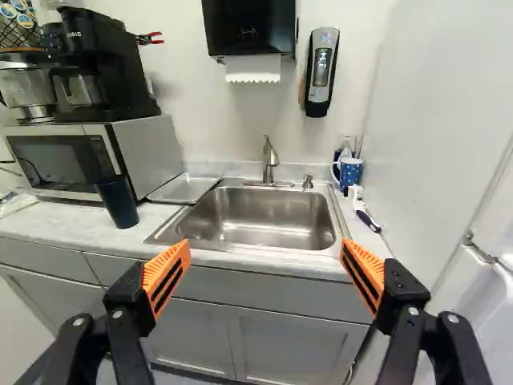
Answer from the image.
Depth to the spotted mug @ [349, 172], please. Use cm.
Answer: 78.5 centimeters.
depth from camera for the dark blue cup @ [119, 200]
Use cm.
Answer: 58.3 centimeters.
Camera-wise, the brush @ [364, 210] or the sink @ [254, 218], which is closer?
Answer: The brush.
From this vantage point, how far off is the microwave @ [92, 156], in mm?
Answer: 642 millimeters.
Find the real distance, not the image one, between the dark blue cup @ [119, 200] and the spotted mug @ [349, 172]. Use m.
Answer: 0.839 meters.
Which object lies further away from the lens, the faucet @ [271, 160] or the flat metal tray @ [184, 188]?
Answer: The flat metal tray.
